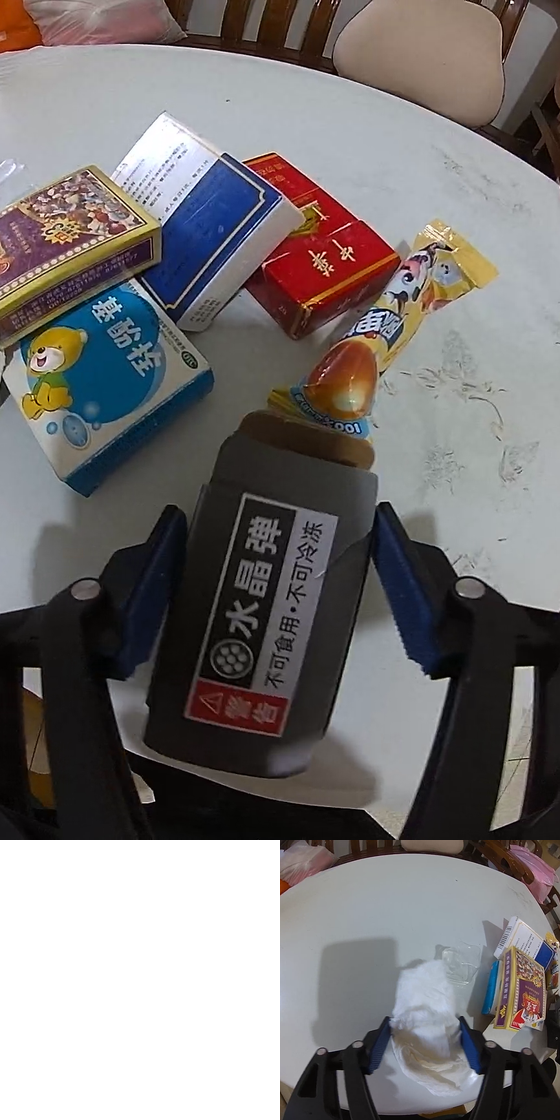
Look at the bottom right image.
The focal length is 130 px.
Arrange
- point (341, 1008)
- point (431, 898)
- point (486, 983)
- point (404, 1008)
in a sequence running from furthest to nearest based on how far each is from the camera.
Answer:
point (431, 898) → point (486, 983) → point (341, 1008) → point (404, 1008)

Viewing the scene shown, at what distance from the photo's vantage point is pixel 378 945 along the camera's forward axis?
5.55 inches

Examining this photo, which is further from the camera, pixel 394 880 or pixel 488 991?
pixel 394 880

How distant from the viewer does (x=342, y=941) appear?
0.138 metres

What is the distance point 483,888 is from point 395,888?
16.8 cm

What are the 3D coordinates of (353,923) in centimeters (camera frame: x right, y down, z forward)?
(-8.6, -7.5, 14.6)

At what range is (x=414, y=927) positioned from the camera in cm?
15.1

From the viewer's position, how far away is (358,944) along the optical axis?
13.9 cm

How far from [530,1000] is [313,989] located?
0.236 meters

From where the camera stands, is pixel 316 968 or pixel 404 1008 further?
pixel 316 968

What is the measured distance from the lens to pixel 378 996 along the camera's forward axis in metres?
0.128

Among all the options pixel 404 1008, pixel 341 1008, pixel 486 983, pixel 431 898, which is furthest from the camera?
pixel 431 898

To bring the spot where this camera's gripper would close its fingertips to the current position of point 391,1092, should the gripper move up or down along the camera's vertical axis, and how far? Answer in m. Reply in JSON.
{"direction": "down", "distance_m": 0.084}

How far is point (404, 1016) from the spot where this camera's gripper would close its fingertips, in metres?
0.038

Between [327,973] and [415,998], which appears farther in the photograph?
[327,973]

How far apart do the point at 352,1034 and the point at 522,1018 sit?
165 mm

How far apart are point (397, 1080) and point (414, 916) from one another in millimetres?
194

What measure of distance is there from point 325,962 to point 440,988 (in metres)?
0.137

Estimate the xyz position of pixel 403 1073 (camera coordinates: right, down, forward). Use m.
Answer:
(-0.019, 0.097, 0.112)

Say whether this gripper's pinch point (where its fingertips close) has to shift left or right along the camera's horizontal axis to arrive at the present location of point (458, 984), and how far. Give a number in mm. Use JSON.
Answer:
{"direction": "right", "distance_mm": 38}

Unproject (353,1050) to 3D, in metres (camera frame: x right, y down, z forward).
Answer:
(-0.040, 0.042, 0.064)

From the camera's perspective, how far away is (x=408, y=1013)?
9.6 centimetres

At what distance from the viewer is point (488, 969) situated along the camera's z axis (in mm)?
147

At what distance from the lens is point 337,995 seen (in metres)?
0.124

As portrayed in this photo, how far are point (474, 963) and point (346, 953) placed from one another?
0.152 m

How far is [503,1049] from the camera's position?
0.202 ft

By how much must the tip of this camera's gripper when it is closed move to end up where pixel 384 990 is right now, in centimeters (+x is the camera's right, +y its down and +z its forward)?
(-4.0, -2.9, 0.1)
